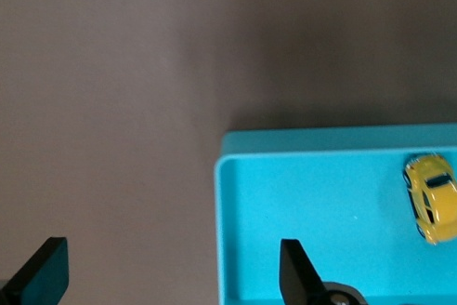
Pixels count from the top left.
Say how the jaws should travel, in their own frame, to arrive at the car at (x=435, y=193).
Right: 9.8 in / down: 1.5 in / forward: 7.6 in.

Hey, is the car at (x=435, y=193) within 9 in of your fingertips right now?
No.

